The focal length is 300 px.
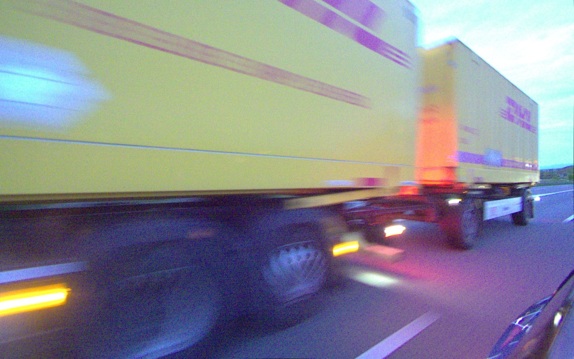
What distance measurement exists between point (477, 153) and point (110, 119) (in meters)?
6.66

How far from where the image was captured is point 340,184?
326 cm

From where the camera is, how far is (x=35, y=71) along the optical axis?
1557 mm

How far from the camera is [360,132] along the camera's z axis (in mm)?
3483

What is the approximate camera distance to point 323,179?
309cm

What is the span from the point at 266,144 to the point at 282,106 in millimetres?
375

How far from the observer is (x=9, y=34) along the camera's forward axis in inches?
59.7

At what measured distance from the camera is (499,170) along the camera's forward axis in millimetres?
7003

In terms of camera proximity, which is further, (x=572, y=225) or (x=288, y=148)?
(x=572, y=225)

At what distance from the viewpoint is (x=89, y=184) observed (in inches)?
67.7

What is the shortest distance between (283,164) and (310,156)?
34 cm

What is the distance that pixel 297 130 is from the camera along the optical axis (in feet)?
9.39

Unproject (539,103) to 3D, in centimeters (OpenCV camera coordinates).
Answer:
(855, -232, 991)

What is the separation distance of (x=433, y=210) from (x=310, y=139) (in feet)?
15.4

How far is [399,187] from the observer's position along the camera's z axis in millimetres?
4110

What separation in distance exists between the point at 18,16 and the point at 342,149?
271 centimetres

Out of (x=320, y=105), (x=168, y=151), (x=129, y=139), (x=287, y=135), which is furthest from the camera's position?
(x=320, y=105)

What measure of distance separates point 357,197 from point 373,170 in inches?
15.9

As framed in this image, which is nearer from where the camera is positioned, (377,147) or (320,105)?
(320,105)

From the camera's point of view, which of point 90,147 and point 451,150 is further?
point 451,150

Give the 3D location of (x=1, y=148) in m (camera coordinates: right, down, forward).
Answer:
(-1.41, -0.13, 1.49)

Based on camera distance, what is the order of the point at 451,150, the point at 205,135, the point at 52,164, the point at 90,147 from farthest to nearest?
the point at 451,150, the point at 205,135, the point at 90,147, the point at 52,164

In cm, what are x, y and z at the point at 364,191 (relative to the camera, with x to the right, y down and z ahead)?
(100, 18, 367)
